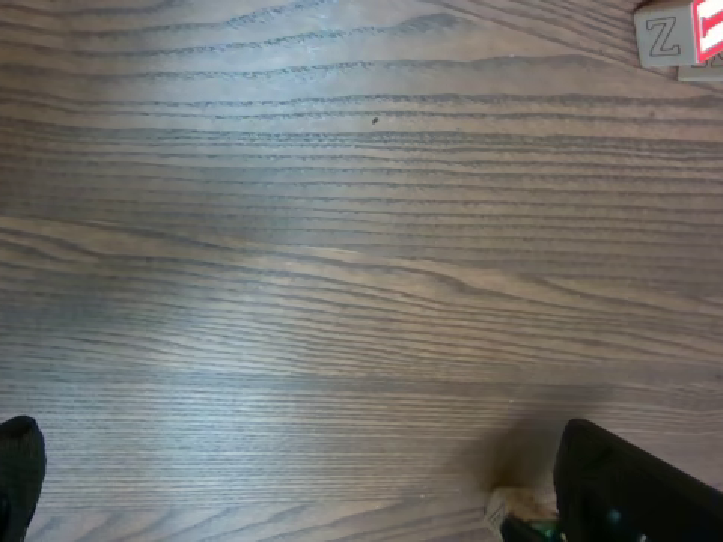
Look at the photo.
Looking through the wrist camera, do I go up or down to face the block at (687,29) head-on?
a: up
b: down
a

sideways move needed to align with the block at (687,29)?
a: 187 mm left
b: 187 mm right
b

Could you estimate how far the block at (687,29) is from the camera?
a: 455 mm
b: 906 mm
c: 228 mm
d: 115 mm
c

